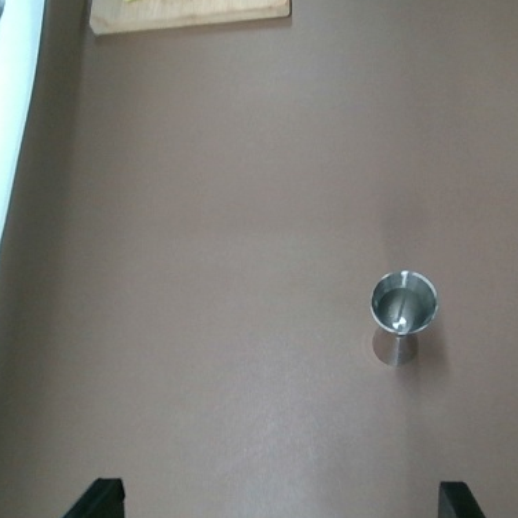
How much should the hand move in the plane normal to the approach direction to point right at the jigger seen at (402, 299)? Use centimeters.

7.4 to the right; 3.3 up

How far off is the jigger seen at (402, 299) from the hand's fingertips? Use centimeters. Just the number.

25.2

